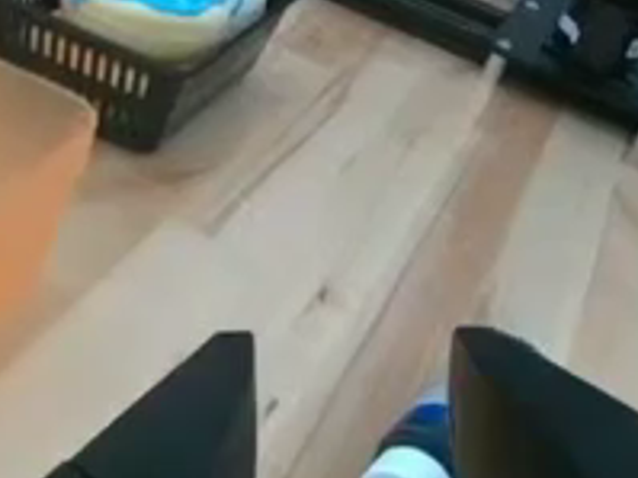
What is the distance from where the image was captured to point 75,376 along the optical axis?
1.150ft

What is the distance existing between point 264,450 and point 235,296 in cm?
8.2

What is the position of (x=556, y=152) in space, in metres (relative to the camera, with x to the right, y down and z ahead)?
(0.140, -0.052, 0.624)

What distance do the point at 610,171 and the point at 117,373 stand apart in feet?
1.220

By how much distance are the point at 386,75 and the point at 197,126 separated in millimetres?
170

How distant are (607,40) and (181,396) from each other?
63.9 centimetres

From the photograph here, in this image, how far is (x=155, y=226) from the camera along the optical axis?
438mm

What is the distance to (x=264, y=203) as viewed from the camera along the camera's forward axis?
479 millimetres

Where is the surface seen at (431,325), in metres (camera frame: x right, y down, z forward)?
(0.046, 0.036, 0.441)

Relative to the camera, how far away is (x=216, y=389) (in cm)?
8.9

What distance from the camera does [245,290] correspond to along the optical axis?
0.419 m

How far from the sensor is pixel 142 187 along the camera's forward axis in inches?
18.05

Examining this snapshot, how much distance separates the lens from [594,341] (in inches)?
18.54

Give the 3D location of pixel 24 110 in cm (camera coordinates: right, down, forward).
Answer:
(-10.7, -4.7, 37.0)

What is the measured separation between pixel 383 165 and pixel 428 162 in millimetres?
32

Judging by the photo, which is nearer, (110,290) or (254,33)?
(110,290)

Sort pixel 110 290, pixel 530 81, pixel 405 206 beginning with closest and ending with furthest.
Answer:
pixel 110 290, pixel 405 206, pixel 530 81

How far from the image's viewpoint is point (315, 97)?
587mm

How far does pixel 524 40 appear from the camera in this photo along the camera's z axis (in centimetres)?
69.4

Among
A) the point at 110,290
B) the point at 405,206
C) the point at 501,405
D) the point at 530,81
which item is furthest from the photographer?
the point at 530,81

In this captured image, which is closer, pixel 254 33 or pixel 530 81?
pixel 254 33

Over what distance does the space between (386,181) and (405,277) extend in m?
0.083

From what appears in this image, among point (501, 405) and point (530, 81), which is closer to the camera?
point (501, 405)
